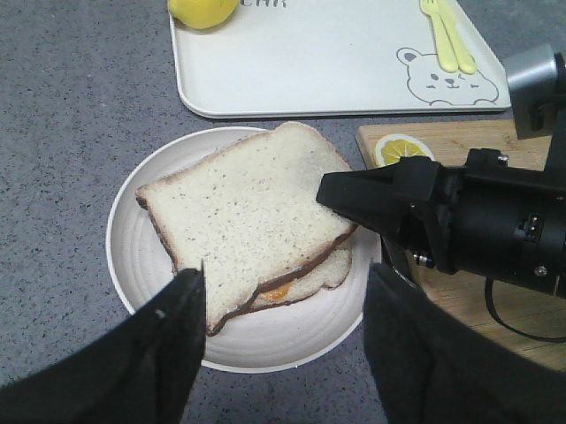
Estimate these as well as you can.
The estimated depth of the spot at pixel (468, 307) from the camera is thirty-three centimetres.
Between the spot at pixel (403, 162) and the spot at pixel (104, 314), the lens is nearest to the spot at pixel (403, 162).
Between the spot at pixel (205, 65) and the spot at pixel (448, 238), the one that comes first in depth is the spot at pixel (448, 238).
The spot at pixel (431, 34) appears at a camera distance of fifty-five centimetres.
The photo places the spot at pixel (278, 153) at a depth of thirty-three centimetres.
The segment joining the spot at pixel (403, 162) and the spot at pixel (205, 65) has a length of twenty-nine centimetres.
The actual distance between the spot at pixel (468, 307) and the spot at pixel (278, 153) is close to eighteen centimetres.
